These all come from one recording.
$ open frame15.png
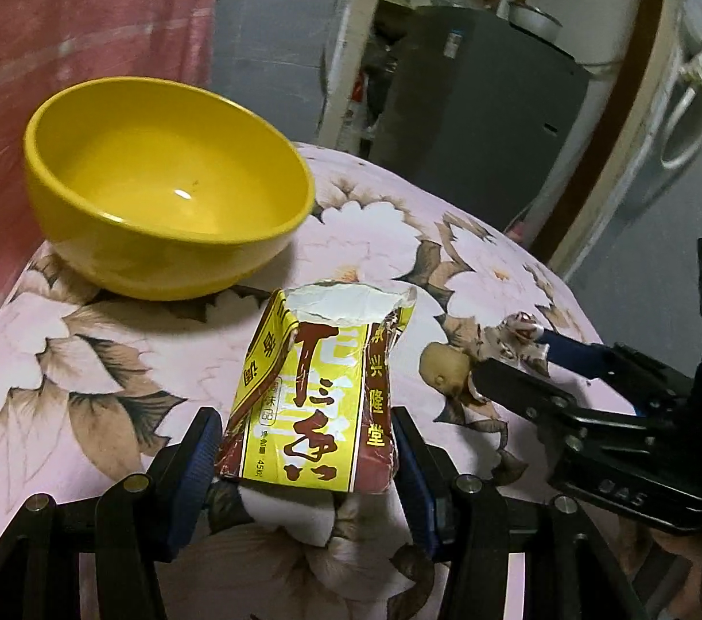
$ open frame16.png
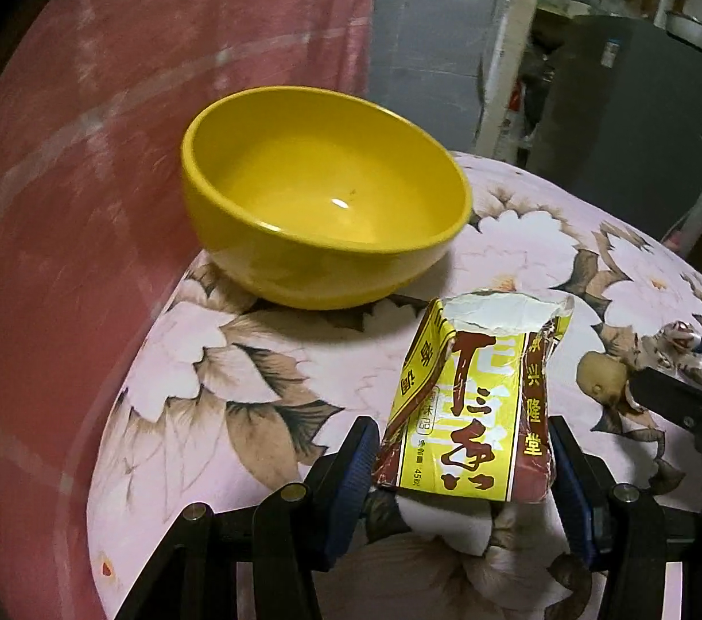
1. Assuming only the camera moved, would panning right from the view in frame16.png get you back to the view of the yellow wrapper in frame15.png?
Yes
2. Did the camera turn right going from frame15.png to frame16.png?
No
